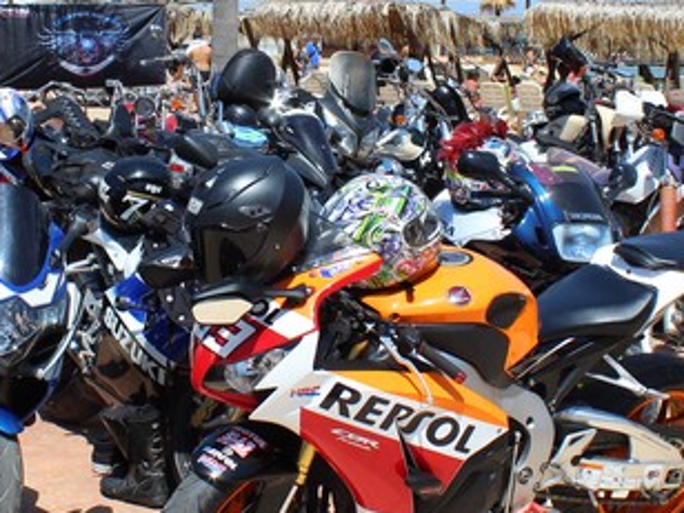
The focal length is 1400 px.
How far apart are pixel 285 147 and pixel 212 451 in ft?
10.3

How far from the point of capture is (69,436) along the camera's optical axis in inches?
241

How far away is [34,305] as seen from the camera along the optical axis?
13.0ft

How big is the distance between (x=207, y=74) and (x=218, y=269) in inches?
384

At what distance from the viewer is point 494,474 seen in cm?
414

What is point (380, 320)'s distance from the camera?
385cm

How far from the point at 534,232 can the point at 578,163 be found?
1.08 metres

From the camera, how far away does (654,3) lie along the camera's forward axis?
2996 cm

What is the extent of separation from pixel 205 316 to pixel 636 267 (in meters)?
1.82

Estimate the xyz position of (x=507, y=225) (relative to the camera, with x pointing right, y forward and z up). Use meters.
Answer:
(0.72, 6.17, 0.14)

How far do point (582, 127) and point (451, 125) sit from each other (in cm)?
87

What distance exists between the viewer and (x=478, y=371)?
13.3 feet

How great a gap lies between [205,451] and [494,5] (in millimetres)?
26061

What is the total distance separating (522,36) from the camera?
34.8 meters

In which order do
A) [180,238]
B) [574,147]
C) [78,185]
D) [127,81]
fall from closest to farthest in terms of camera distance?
[180,238], [78,185], [574,147], [127,81]

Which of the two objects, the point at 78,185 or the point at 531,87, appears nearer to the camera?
the point at 78,185

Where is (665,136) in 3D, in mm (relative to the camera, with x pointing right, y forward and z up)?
(1914, 8471, 720)

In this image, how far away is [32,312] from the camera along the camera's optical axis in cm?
394

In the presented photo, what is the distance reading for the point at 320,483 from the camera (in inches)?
159

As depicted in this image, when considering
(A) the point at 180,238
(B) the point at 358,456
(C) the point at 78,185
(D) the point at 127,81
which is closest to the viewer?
(B) the point at 358,456

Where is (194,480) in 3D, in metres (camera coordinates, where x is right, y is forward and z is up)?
(-0.40, 3.75, -0.60)

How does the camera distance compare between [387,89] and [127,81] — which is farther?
[127,81]

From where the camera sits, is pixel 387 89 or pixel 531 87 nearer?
pixel 387 89
